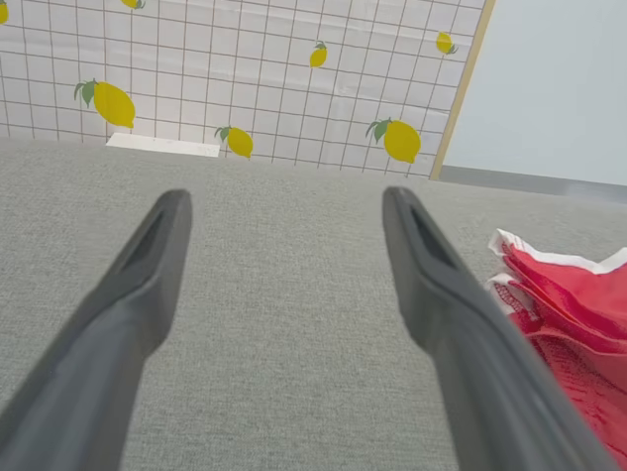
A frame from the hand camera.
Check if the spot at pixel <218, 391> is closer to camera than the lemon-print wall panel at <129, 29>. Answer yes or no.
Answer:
yes
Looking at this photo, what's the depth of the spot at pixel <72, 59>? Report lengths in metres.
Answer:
I'd estimate 0.832 metres.
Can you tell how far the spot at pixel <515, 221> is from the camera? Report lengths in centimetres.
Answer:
About 45.0 centimetres.
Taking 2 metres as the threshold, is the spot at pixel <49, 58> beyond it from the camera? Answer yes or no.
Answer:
no
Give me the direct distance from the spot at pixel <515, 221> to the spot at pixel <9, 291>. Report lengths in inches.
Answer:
Roughly 15.8 inches in a straight line.
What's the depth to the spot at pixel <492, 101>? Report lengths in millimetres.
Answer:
It's roughly 1131 millimetres from the lens.
